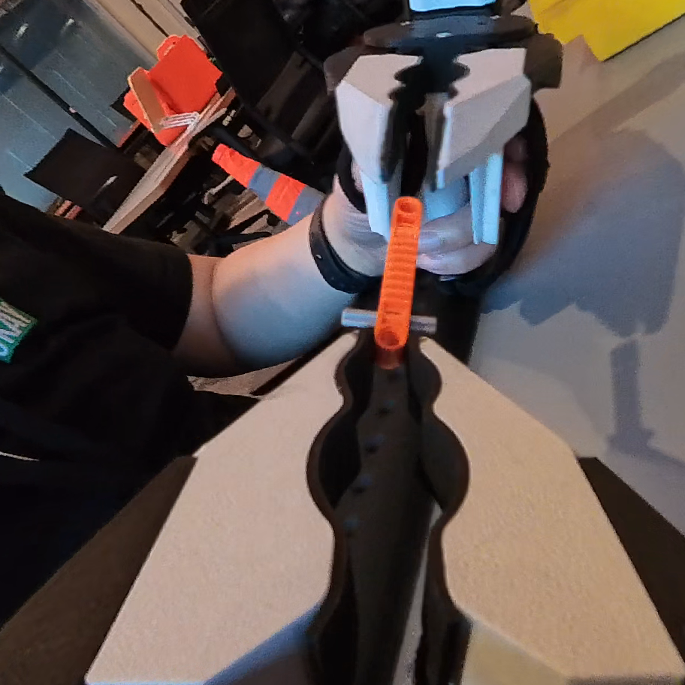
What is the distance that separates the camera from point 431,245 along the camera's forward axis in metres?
0.279

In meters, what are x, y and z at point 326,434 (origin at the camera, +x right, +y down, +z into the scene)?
(-0.002, 0.016, 0.100)

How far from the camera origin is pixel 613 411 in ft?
0.713

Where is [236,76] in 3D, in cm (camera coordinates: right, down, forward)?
(-36.0, -94.0, 230.2)

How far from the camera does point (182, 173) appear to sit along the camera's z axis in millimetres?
2691

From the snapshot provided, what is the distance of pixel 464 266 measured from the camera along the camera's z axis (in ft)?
0.955

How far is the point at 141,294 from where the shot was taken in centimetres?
45.3

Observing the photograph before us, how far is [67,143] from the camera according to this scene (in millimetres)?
3359

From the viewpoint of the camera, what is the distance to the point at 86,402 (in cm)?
35.5

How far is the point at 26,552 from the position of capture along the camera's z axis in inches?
11.46

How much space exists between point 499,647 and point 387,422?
8.63 inches

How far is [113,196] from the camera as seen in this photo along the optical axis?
10.384 feet

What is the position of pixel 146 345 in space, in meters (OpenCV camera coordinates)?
(-0.125, 0.004, 0.408)
